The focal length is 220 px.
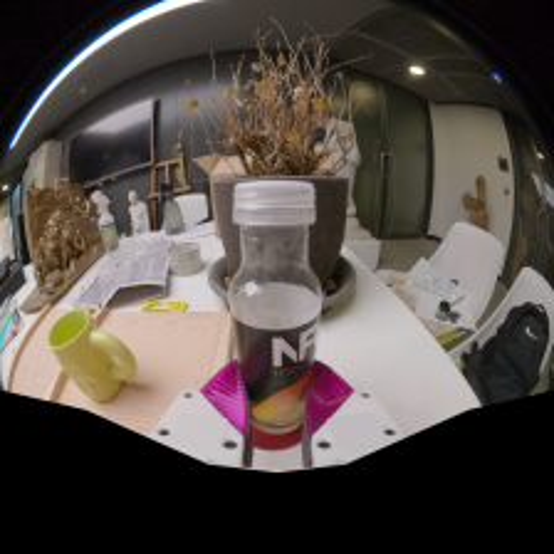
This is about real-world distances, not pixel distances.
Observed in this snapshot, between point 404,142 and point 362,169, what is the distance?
3.318 ft

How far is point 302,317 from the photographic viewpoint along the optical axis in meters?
0.093

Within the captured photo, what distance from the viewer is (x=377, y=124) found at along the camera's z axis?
7.429ft

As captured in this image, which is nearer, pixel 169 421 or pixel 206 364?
pixel 169 421

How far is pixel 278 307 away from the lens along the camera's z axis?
3.54 inches

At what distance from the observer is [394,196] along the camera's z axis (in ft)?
9.240

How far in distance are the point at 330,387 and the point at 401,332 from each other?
0.782 ft

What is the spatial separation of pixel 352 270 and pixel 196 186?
6.851 feet

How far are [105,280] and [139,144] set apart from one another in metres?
2.209

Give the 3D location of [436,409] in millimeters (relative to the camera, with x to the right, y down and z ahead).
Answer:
(181, 153, 155)

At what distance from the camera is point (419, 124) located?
226.3 cm

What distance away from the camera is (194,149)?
1.923 meters

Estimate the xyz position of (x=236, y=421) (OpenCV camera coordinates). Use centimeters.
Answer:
(-1.8, 6.3, 7.7)

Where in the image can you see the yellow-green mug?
[92,359]

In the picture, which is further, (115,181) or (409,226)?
(409,226)

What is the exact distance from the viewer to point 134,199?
182.1 cm

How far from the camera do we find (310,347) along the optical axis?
0.103m

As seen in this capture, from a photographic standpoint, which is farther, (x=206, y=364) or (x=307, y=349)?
(x=206, y=364)
